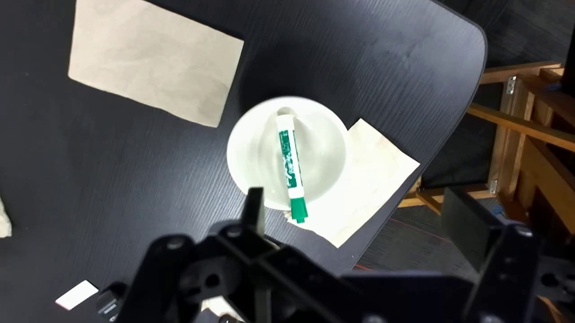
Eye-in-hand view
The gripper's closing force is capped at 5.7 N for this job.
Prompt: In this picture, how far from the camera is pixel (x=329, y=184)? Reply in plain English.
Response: About 38.5 cm.

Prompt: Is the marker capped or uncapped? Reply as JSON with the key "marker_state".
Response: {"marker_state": "capped"}

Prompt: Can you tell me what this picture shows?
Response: A dark table seen from above holds a white bowl with a green and white marker across it, beside pale brown sheets, with a wooden chair nearby and black gripper parts at the bottom.

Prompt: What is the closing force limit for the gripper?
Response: 5.7 N

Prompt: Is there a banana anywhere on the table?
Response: No, there is no banana on the table.

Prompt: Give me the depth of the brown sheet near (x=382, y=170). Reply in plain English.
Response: Its depth is about 42.1 cm.

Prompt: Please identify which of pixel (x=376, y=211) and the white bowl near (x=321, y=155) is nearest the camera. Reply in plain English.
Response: The white bowl near (x=321, y=155) is in front.

